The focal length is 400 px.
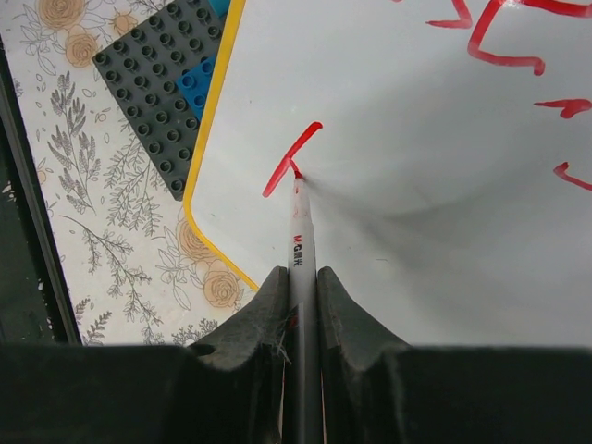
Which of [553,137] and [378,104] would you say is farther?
[378,104]

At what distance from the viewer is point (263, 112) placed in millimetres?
183

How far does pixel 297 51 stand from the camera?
159mm

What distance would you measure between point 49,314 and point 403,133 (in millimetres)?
293

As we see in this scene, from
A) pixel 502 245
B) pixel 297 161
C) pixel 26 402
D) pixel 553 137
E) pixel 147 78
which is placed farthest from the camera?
pixel 147 78

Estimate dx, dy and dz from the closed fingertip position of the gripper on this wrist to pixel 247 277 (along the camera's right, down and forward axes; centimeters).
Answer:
(-3.4, 1.6, 11.1)

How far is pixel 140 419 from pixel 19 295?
0.343 metres

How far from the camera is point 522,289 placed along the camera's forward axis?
0.498 ft

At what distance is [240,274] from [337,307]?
0.169m

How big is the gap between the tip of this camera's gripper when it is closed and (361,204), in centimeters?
4.7

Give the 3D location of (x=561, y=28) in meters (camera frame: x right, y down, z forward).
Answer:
(0.072, -0.053, 0.107)

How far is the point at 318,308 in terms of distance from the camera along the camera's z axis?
11.7 centimetres

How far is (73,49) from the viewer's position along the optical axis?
314mm

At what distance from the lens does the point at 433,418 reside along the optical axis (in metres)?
0.030

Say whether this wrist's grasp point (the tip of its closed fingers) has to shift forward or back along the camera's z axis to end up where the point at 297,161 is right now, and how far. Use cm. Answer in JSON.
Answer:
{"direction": "forward", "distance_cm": 3.5}

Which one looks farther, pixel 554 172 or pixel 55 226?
pixel 55 226

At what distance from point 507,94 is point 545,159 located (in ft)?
0.079

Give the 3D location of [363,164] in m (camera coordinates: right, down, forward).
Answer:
(0.028, -0.024, 0.166)

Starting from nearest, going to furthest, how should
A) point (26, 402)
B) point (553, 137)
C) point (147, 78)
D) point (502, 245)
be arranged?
point (26, 402), point (553, 137), point (502, 245), point (147, 78)

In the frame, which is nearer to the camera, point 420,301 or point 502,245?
point 502,245

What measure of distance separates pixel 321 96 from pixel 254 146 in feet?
0.158

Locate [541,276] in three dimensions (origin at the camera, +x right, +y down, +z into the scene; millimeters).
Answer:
(91, 20, 144)

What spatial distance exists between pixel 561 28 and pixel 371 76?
60 millimetres

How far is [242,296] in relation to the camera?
0.289 m

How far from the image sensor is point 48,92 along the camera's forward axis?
0.314 metres

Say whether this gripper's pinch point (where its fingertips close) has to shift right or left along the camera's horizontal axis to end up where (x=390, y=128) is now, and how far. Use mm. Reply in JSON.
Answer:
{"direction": "right", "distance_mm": 33}

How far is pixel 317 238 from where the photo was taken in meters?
0.203
